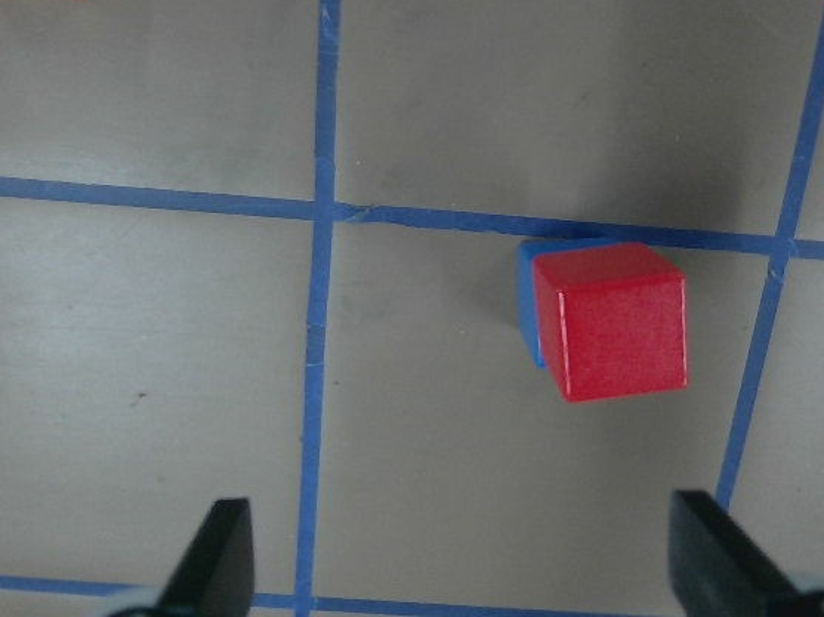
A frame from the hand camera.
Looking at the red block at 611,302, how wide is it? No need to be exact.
0.06m.
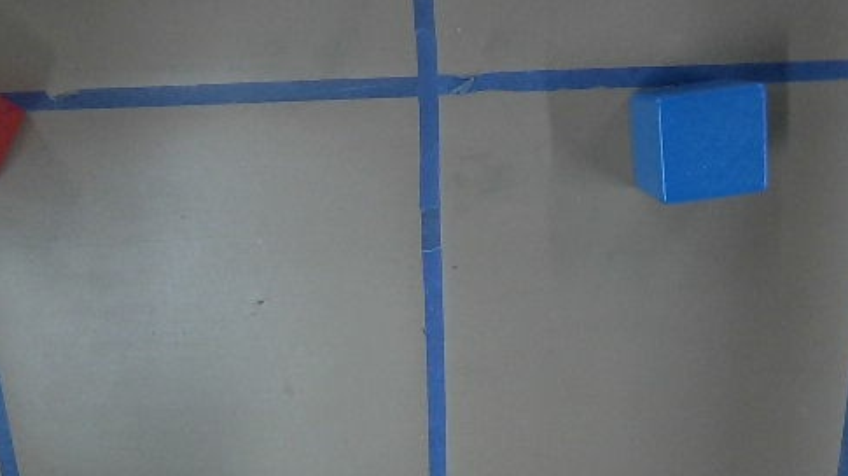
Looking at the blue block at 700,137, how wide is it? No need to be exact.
0.06m.
